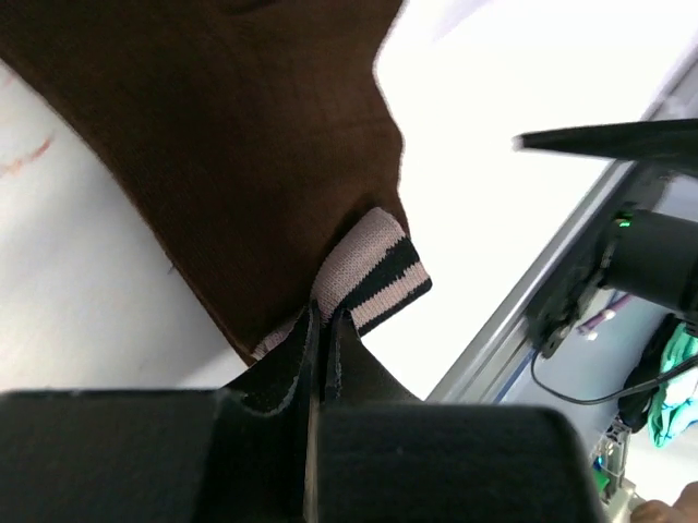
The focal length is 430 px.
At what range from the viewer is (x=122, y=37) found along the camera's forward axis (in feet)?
0.311

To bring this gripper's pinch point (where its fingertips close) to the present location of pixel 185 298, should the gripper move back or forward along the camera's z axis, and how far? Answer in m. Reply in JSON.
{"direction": "back", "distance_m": 0.019}

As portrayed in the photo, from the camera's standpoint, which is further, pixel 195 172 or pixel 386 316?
pixel 386 316

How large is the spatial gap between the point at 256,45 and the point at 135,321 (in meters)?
0.084

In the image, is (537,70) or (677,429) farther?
(677,429)

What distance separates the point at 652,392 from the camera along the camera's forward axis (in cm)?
58.3

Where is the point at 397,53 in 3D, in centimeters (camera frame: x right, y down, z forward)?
(1.8, -7.4, 14.8)

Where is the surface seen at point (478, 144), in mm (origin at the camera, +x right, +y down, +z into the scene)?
(60, -55, 196)

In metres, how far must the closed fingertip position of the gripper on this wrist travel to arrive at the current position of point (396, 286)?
0.025

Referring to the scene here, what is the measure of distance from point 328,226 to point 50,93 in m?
0.082

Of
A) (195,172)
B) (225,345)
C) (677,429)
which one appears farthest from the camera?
(677,429)

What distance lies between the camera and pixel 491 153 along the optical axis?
0.205 m

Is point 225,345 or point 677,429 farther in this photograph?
point 677,429

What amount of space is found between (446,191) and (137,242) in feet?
0.430

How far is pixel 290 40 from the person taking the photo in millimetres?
116

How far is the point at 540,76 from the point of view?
20.9 cm

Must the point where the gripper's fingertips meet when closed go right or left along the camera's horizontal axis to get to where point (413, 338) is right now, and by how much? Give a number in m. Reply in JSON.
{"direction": "right", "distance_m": 0.040}

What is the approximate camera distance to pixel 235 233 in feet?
0.421

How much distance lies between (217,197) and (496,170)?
147 millimetres

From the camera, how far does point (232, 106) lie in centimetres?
11.5

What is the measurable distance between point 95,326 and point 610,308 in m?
0.427

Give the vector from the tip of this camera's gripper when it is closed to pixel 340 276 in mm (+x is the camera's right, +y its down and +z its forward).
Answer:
(4, -14, -8)

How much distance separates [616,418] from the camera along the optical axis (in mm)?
642

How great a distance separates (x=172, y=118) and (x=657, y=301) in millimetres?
328

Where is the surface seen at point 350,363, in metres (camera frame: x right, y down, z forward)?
(0.001, 0.021, 0.092)

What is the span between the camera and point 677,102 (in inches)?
13.39

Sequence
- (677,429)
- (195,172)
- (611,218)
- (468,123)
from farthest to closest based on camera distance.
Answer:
(677,429), (611,218), (468,123), (195,172)
